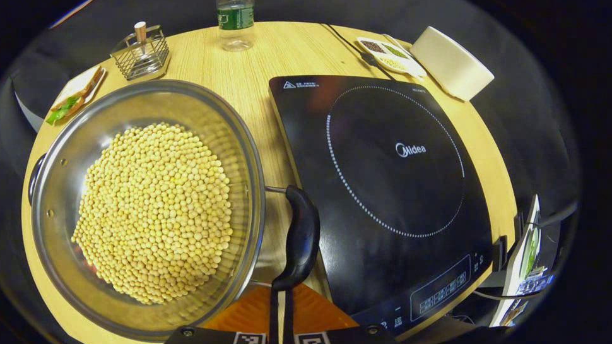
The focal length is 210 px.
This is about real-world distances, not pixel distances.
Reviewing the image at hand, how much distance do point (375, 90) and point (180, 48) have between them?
1.247 feet

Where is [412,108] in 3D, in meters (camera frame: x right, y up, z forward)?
(0.141, 0.095, 0.224)

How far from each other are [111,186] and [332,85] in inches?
11.04

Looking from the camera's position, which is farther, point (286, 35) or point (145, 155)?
point (286, 35)

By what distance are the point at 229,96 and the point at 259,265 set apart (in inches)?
9.09

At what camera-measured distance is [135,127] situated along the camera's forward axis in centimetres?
17.1

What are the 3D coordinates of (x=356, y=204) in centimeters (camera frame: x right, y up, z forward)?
(4.1, -2.9, 15.7)

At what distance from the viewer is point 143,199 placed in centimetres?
15.0

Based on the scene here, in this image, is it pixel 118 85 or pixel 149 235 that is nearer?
pixel 149 235

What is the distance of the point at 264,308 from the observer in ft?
0.28

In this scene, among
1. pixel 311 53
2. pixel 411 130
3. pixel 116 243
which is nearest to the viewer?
pixel 116 243

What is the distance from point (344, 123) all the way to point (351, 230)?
11.1 centimetres

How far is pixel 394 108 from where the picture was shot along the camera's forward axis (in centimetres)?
21.4

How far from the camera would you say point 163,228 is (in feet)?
0.48

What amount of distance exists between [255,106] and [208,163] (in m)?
0.10

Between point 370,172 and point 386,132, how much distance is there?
0.194 feet

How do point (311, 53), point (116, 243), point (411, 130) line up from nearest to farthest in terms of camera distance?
1. point (116, 243)
2. point (411, 130)
3. point (311, 53)

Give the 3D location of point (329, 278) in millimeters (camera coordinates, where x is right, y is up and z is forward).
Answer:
(20, -89, 131)

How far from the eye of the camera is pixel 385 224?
0.509 ft

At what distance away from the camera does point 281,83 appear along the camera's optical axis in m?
0.20

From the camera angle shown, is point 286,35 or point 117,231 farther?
point 286,35

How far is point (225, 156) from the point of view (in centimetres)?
17.4

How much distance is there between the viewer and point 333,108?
0.19 metres
